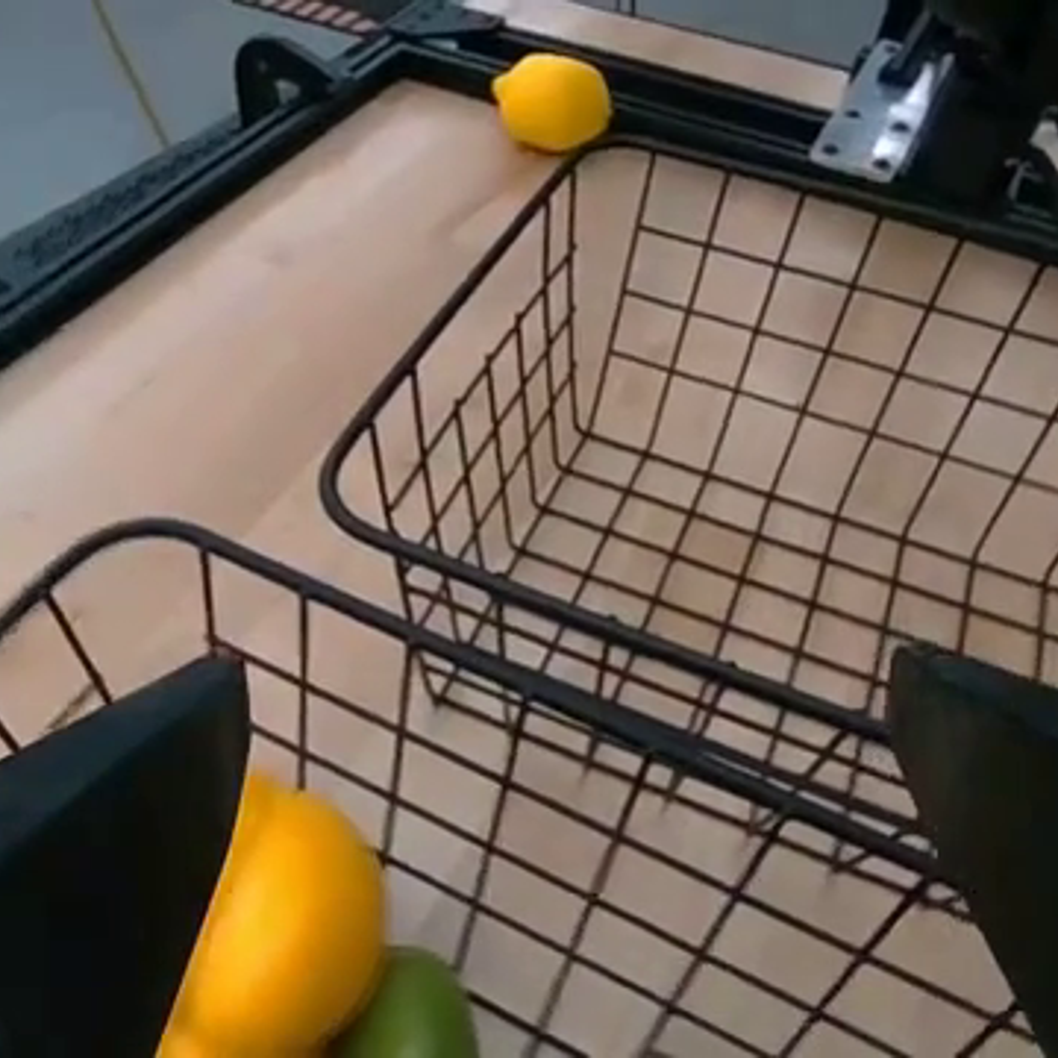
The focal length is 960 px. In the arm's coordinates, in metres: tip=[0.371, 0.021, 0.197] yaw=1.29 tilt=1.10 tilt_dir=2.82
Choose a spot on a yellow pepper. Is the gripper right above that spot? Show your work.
Yellow pepper: at (274, 927)
Where the gripper would land: below the image
Offset right in the image ≈ -0.047 m
Offset up in the image ≈ 0.023 m
Image right, in the arm's axes = (cos(yaw), sin(yaw)) = (cos(1.29), sin(1.29)) = (0.277, 0.961)
Image up, in the arm's axes = (-sin(yaw), cos(yaw)) = (-0.961, 0.277)
Move = offset right * image right + offset up * image up = -0.047 * (0.277, 0.961) + 0.023 * (-0.961, 0.277) = (-0.035, -0.039) m
New position = tip + move = (0.371, 0.021) + (-0.035, -0.039) = (0.336, -0.018) m
Length of the move = sqrt((-0.035)^2 + (-0.039)^2) = 0.052 m
Lined up (within 0.02 m)? 0.052 >= 0.02, so no
